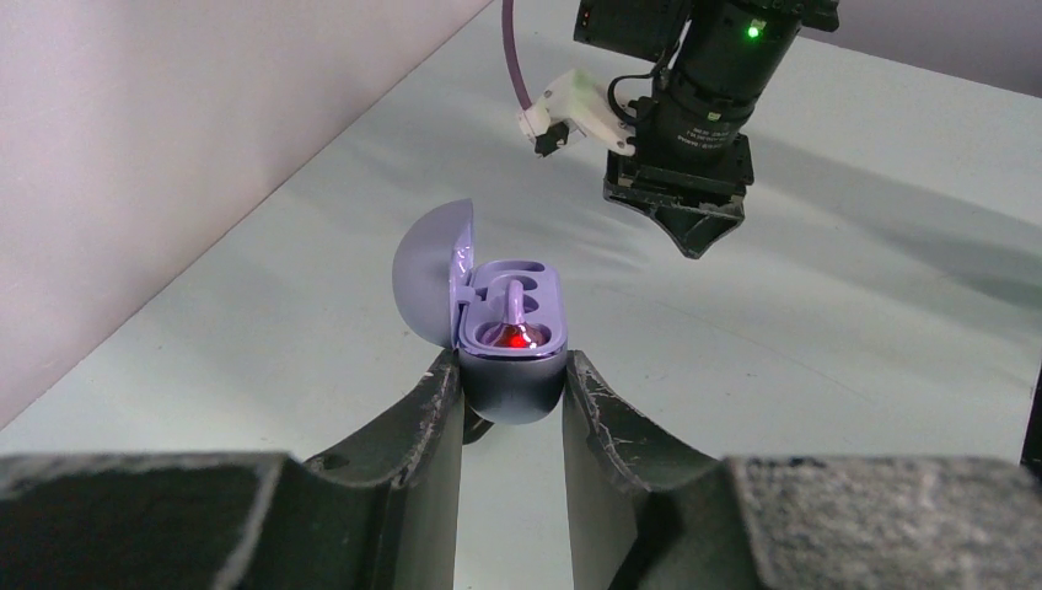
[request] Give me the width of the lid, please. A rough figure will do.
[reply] 2 cm
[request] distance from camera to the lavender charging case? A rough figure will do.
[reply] 12 cm
